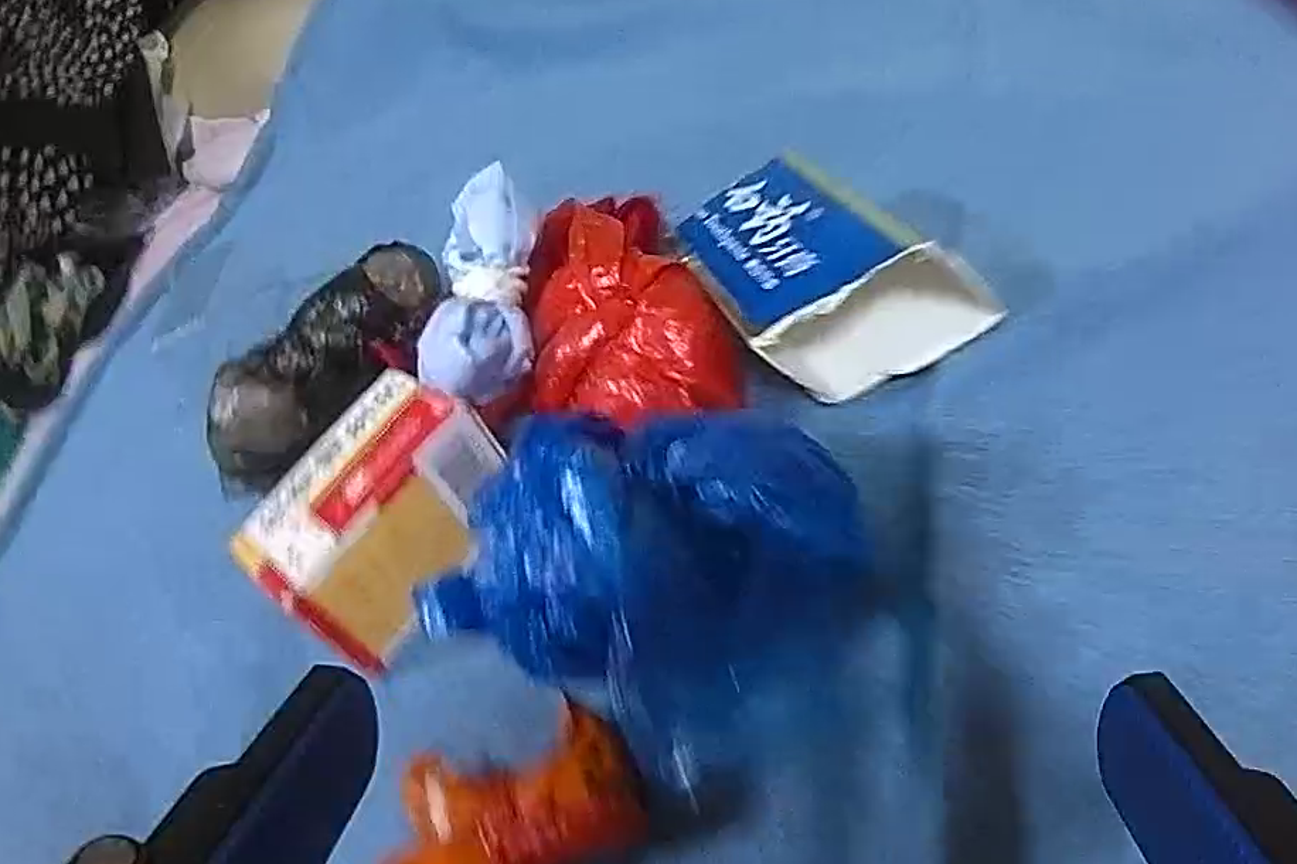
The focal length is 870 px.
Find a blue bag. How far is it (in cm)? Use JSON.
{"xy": [676, 538], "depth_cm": 18.6}
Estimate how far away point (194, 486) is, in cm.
34.4
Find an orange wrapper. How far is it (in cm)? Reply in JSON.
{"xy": [520, 815], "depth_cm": 18.5}
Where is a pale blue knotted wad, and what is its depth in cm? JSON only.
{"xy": [477, 326], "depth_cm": 24.7}
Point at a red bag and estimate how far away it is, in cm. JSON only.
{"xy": [626, 312], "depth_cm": 24.2}
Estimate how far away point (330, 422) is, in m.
0.312
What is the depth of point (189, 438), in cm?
37.0
